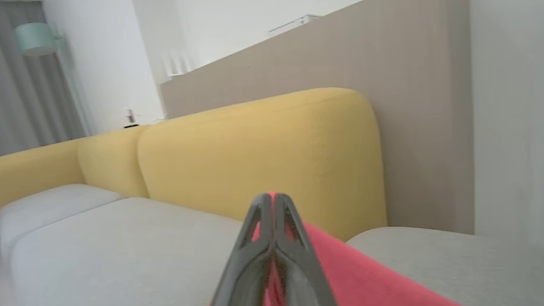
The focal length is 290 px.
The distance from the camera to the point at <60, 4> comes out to 2.52 m.
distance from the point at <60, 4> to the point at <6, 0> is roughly 0.69 m
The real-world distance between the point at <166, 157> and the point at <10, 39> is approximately 2.72 m.
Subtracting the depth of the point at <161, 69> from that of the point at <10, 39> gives 0.94 m.
